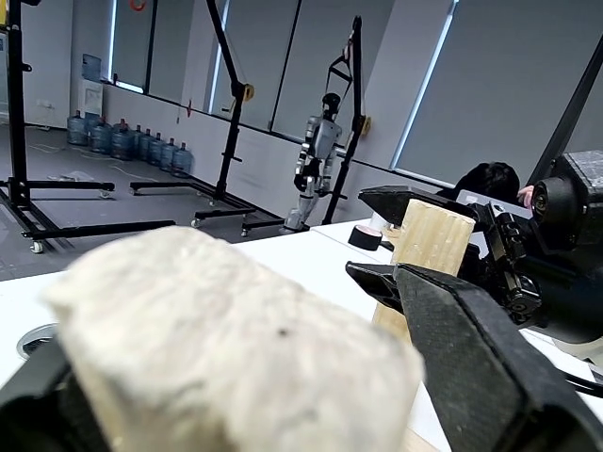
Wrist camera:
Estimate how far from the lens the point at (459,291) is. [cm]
6.9
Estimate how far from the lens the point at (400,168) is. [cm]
229.5
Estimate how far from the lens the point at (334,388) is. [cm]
6.9
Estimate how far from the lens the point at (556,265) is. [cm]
16.6
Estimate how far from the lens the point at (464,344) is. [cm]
6.4
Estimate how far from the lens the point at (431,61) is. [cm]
206.1
